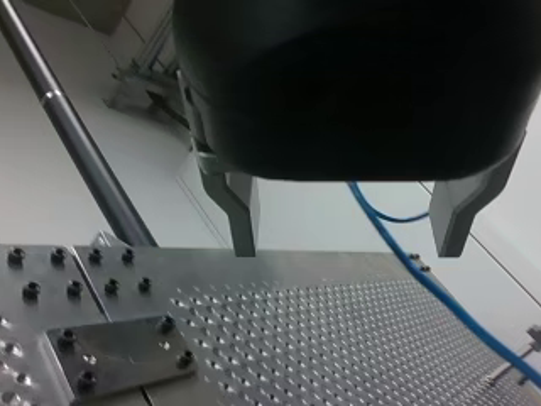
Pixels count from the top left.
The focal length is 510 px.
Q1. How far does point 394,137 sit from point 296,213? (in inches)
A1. Estimated: 63.7in.

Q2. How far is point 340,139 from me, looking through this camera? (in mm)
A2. Roughly 84mm from the viewpoint.

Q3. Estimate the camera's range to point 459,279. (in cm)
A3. It's roughly 133.8cm from the lens.

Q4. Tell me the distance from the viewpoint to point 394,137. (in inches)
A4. Maybe 3.3in.

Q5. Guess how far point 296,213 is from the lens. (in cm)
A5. 169.8cm.

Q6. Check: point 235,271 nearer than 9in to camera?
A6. No.

